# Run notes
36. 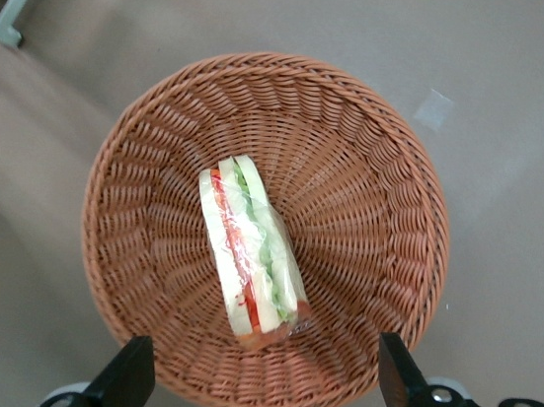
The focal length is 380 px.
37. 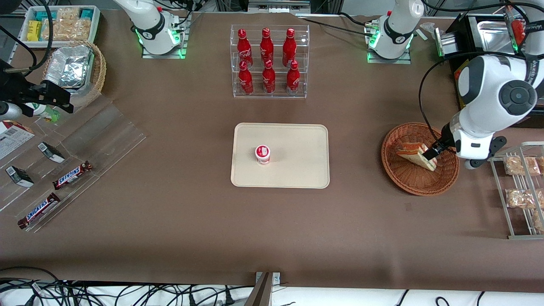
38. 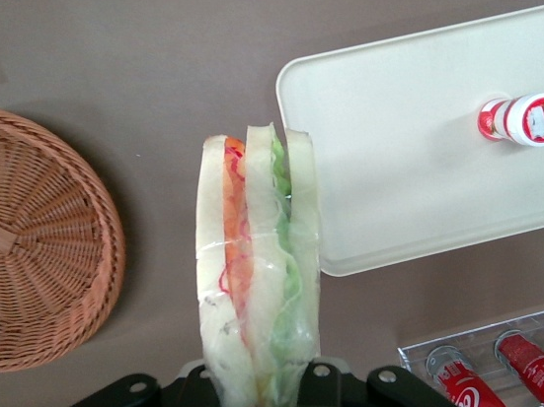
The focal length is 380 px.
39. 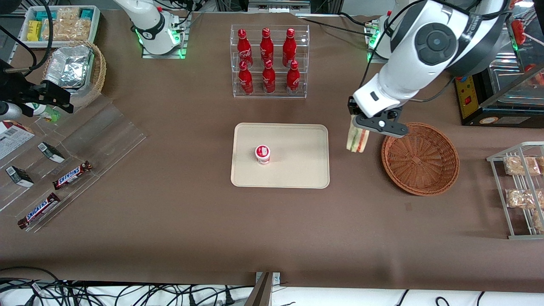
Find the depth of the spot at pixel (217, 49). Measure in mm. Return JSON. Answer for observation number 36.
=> {"answer_mm": 346}
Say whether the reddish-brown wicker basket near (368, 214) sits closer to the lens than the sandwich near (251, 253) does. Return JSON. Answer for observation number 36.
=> {"answer": false}
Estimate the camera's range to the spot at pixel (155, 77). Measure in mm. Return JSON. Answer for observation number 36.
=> {"answer_mm": 357}
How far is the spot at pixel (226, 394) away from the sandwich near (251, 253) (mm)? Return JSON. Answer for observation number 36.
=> {"answer_mm": 145}
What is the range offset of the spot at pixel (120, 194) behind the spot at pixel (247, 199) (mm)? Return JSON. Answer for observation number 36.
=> {"answer_mm": 44}
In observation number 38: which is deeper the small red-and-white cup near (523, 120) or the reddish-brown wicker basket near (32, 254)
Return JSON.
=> {"answer": "reddish-brown wicker basket"}
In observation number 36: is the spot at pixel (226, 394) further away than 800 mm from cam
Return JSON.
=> {"answer": false}
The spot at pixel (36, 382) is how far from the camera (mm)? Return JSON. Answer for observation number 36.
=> {"answer_mm": 408}
